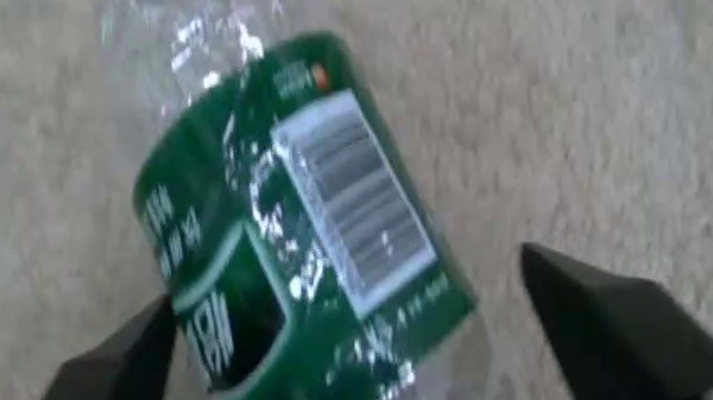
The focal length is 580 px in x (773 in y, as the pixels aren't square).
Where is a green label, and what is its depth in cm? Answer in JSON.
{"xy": [311, 274], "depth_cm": 8.8}
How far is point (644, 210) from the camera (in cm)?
15.1
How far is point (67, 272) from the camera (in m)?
0.14
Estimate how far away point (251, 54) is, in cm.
10.3
